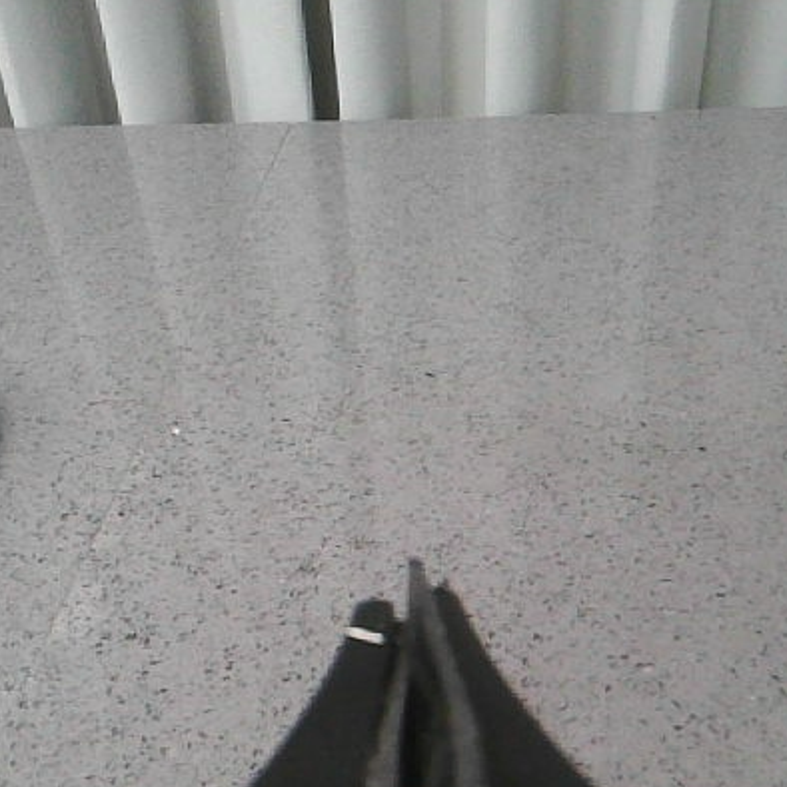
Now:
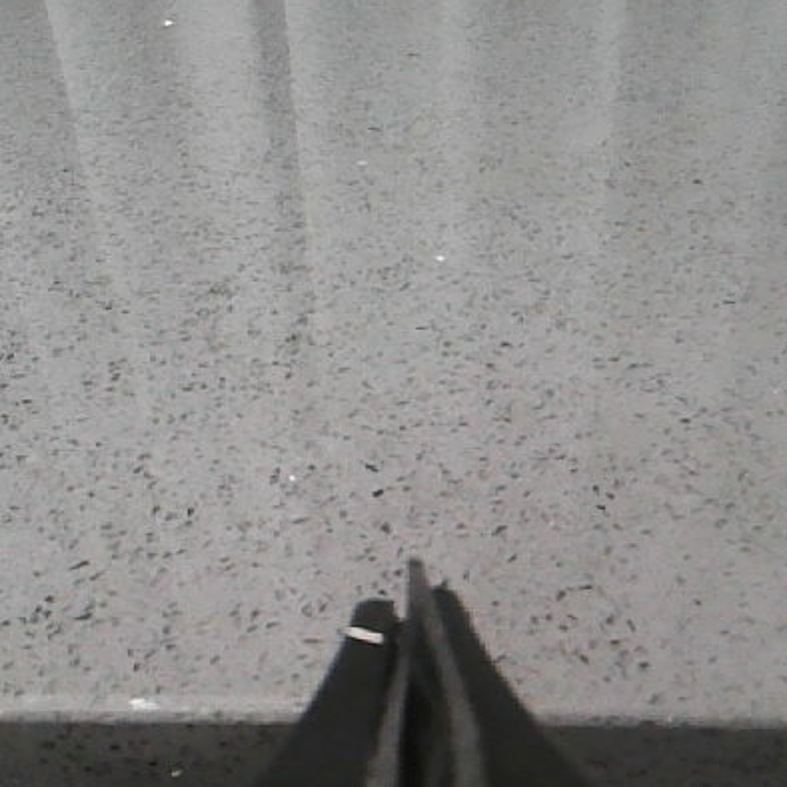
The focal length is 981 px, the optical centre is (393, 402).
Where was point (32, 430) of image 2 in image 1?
[170, 721]
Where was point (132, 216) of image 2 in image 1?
[233, 480]
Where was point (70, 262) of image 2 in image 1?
[187, 533]
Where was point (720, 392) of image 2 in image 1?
[709, 697]
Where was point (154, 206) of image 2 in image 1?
[250, 468]
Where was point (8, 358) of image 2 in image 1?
[146, 642]
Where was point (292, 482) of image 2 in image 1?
hidden
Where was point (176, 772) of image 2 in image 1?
out of view
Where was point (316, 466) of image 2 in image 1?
hidden
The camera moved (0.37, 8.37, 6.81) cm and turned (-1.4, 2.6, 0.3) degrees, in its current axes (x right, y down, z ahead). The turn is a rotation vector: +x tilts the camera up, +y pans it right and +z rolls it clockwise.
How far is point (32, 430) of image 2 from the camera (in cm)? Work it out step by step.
In image 1: (170, 721)
Lens distortion: small
Without the rotation = (170, 721) rotated by (1.4, -2.6, -0.3) degrees = (126, 699)
Shift in y = 699 - 430 = 269 px
Pixels from centre = 699 - 402 = 297 px
Depth = (focal length × move down - pixels from centre × move ahead) / shift = (981 × 8.37 - 297 × 6.81) / 269 = (8210.97 - 2022.57) / 269 = 6188.4 / 269 = 23.0 cm
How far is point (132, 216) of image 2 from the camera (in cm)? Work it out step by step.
In image 1: (233, 480)
Lens distortion: small
Without the rotation = (233, 480) rotated by (1.4, -2.6, -0.3) degrees = (188, 457)
Shift in y = 457 - 216 = 241 px
Pixels from centre = 457 - 402 = 55 px
Depth = (focal length × move down - pixels from centre × move ahead) / shift = (981 × 8.37 - 55 × 6.81) / 241 = (8210.97 - 374.55) / 241 = 7836.42 / 241 = 32.5 cm
